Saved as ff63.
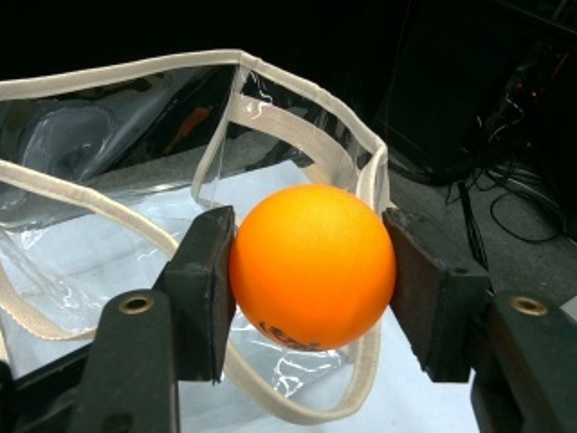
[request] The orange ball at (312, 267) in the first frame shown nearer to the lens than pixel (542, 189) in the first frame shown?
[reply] yes
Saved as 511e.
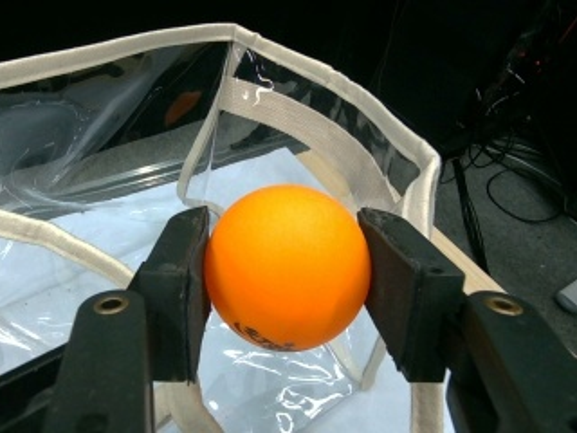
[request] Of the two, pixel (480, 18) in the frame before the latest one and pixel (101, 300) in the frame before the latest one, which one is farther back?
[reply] pixel (480, 18) in the frame before the latest one
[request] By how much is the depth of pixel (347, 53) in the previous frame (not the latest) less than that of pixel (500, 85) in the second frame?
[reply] 11.8 inches
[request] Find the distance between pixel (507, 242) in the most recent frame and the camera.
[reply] 54.2 inches
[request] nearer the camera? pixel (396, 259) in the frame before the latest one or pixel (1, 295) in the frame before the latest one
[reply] pixel (396, 259) in the frame before the latest one
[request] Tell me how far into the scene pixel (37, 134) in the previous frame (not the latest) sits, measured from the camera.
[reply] 9.6 inches
